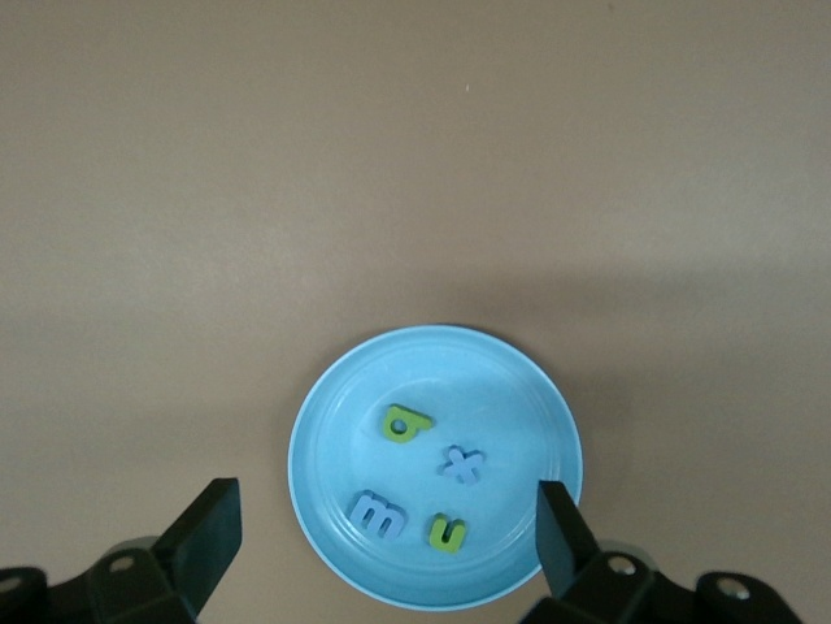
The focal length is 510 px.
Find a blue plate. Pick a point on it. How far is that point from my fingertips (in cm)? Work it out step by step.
Where the fingertips would meet: pixel (388, 508), depth ~ 16.4 cm
Blue plate: pixel (429, 434), depth ~ 36.1 cm
Ahead = object depth - fingertip depth = 36.1 - 16.4 = 19.7 cm
Right of the fingertips ~ 1.7 cm
Down from the fingertips ~ 2.2 cm
Total distance = sqrt(ahead**2 + right**2 + down**2) = sqrt(19.7**2 + 1.7**2 + 2.2**2) = 19.9 cm
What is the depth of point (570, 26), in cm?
34.1
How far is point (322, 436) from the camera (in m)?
0.357
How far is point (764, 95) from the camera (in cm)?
34.2
